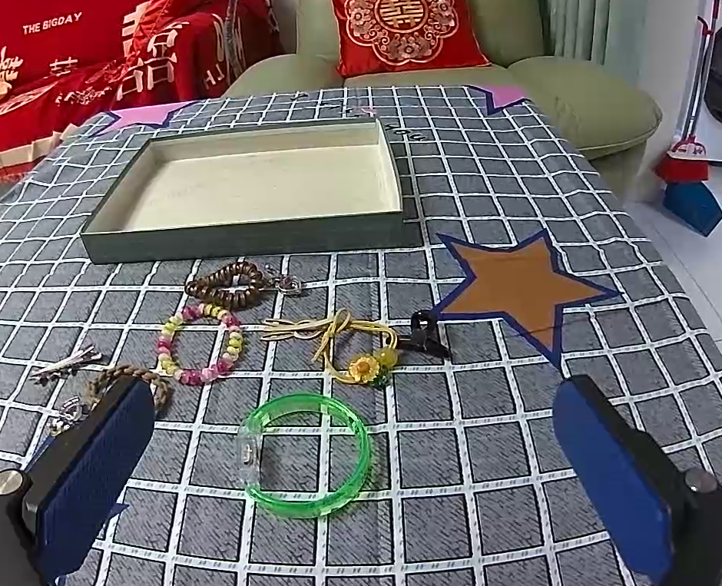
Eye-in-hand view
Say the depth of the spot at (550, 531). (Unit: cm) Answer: Estimated at 21.4 cm.
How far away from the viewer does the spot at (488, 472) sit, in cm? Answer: That's 24.3 cm.
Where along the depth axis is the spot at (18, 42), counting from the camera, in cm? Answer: It's roughly 137.0 cm from the lens.
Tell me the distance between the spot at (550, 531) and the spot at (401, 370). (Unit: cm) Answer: Roughly 13.7 cm.
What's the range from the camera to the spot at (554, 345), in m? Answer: Its depth is about 0.308 m.
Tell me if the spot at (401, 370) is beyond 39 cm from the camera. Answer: No
